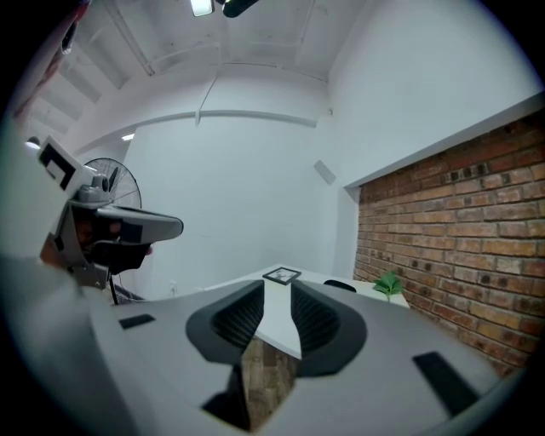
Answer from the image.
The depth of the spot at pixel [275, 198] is 1.09 m.
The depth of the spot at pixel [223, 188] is 1.05 m.
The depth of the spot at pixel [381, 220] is 0.72 m.
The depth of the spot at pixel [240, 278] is 0.63 m.
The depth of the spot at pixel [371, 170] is 0.68 m.
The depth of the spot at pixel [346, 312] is 0.05 m.
